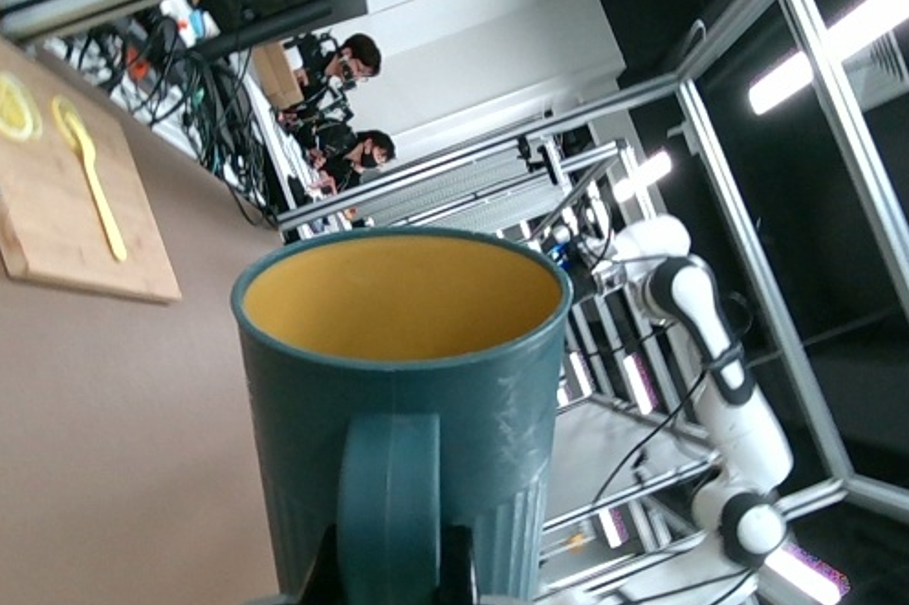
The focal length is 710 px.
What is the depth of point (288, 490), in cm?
14.9
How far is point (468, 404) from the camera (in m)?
0.13
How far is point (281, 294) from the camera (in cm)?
17.2
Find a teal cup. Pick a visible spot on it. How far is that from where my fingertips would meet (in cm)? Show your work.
Where the fingertips would meet: at (397, 566), depth ≈ 16.4 cm
Teal cup: at (438, 318), depth ≈ 19.6 cm
Forward = object depth - fingertip depth = 19.6 - 16.4 = 3.2 cm
Right of the fingertips ≈ 1.0 cm
Down from the fingertips ≈ -5.7 cm
Total distance = √(forward² + right² + down²) = √(3.2² + 1.0² + (-5.7)²) = 6.6 cm
